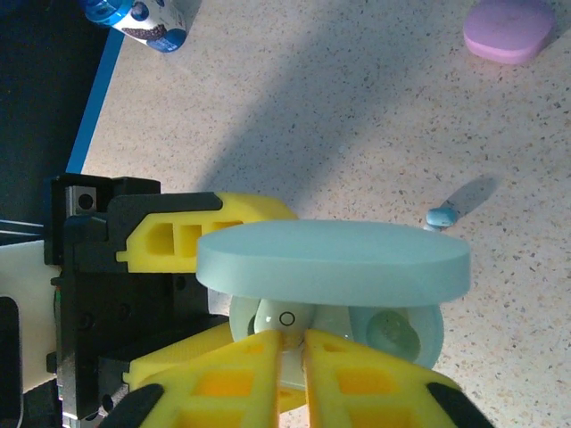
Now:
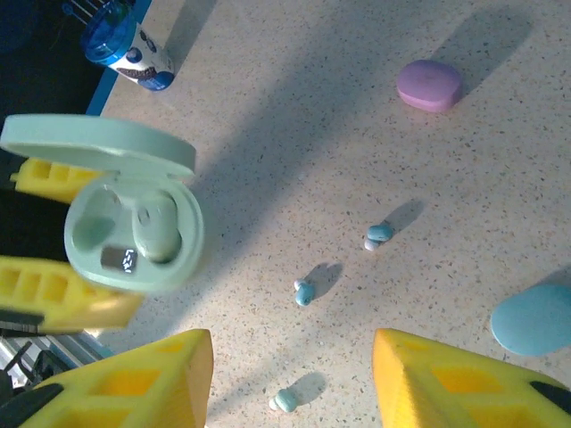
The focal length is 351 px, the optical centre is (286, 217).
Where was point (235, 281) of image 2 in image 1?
hidden
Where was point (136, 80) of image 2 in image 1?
[144, 41]
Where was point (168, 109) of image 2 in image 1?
[182, 73]
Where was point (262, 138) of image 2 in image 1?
[293, 104]
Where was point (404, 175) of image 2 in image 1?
[471, 145]
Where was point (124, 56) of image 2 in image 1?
[129, 13]
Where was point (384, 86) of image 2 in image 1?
[444, 34]
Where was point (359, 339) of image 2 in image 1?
hidden
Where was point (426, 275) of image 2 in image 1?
[501, 268]
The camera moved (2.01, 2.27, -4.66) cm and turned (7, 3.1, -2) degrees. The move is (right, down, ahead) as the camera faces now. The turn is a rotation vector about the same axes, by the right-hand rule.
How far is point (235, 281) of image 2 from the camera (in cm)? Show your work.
Match in image 1: hidden, so can't triangulate
Depth by eye: about 39.0 cm
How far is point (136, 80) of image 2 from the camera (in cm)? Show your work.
Match in image 1: (144, 41)
Lens distortion: small
Corrected for the turn = (144, 41) rotated by (-7, -3.1, 2) degrees = (135, 84)
Parallax in y = 84 - 80 = 4 px, too small to triangulate
Depth by eye: about 53.9 cm
